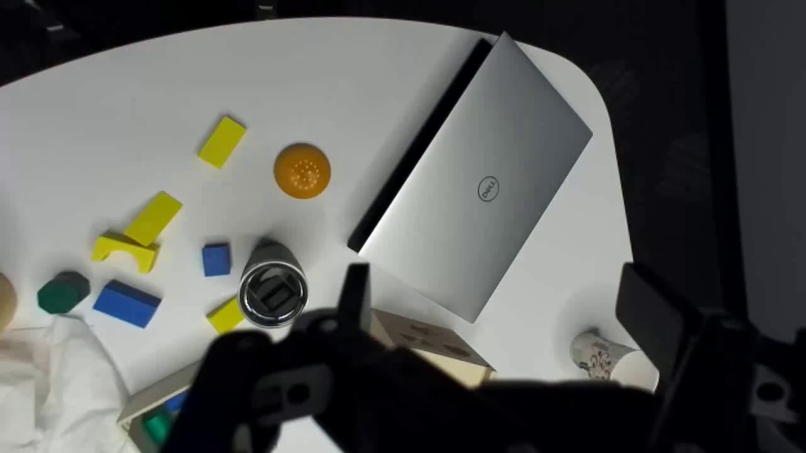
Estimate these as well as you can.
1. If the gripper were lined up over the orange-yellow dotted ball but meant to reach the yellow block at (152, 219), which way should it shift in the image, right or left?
Left.
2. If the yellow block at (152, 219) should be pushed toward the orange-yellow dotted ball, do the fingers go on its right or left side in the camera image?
Left.
